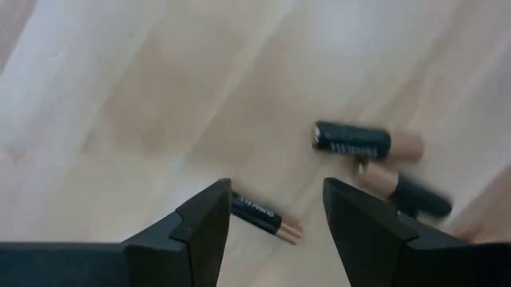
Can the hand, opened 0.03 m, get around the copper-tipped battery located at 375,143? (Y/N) Y
